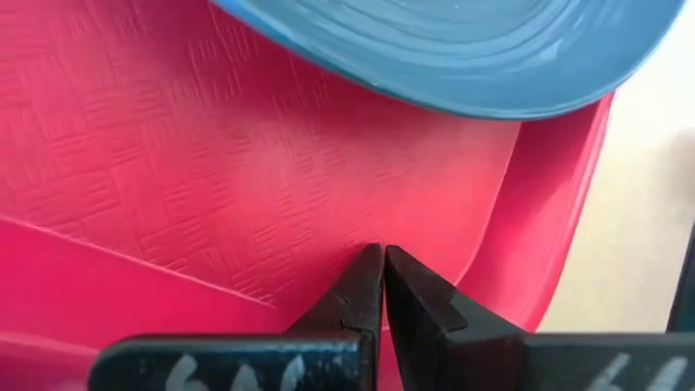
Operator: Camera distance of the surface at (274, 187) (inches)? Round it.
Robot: 4 in
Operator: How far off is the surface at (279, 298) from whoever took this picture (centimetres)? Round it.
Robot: 10 cm
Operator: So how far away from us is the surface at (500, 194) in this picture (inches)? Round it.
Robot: 5 in
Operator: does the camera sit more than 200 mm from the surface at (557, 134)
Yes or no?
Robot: No
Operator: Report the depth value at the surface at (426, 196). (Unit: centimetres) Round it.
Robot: 12 cm
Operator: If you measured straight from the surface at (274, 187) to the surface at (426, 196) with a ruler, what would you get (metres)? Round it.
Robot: 0.05 m
